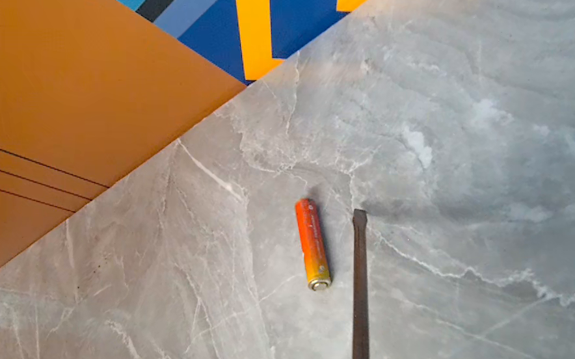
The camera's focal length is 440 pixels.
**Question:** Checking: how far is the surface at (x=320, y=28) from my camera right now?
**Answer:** roughly 27.0 cm

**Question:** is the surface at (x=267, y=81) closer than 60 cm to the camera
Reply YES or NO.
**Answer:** YES

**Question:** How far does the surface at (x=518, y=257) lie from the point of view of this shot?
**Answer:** roughly 13.7 cm

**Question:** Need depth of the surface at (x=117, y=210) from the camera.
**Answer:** roughly 41.1 cm

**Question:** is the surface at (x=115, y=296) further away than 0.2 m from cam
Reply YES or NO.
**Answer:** YES

